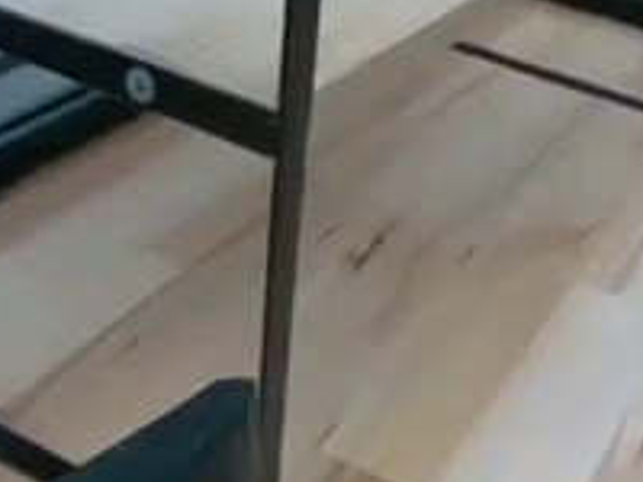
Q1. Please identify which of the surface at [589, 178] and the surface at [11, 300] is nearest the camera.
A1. the surface at [11, 300]

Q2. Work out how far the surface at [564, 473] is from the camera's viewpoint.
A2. 0.342 m

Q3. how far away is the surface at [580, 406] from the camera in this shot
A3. 0.371 m

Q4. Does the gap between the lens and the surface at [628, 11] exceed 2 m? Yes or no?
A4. no

